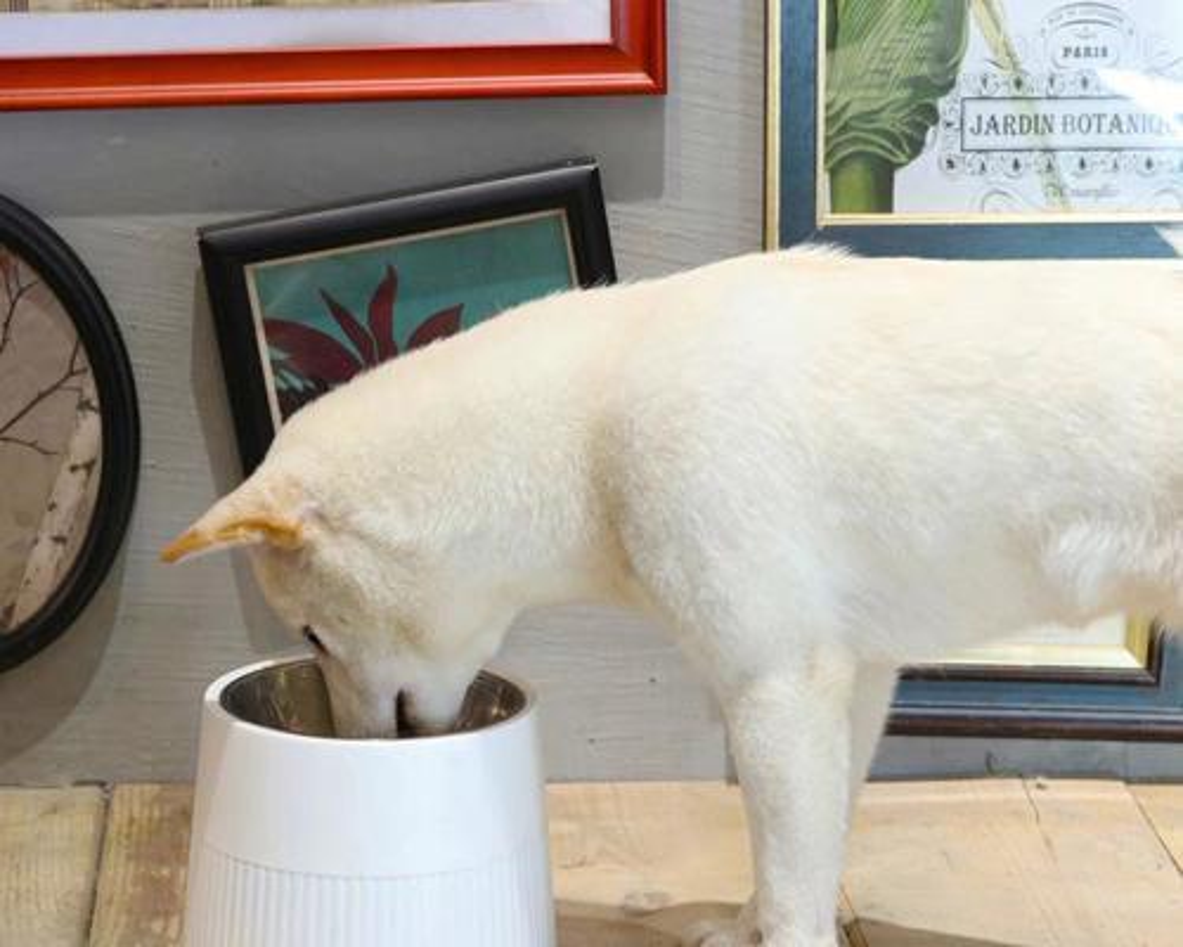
Judging from the image, the stainless steel bowl near (x=313, y=713) is about 0.19m long.
The straight-line distance between the stainless steel bowl near (x=313, y=713) and the black picture frame near (x=370, y=230) is 0.36m.
Looking through the camera, the black picture frame near (x=370, y=230) is about 1.73m away.
The image puts the framed artwork near (x=389, y=280) at a depth of 1.75m.
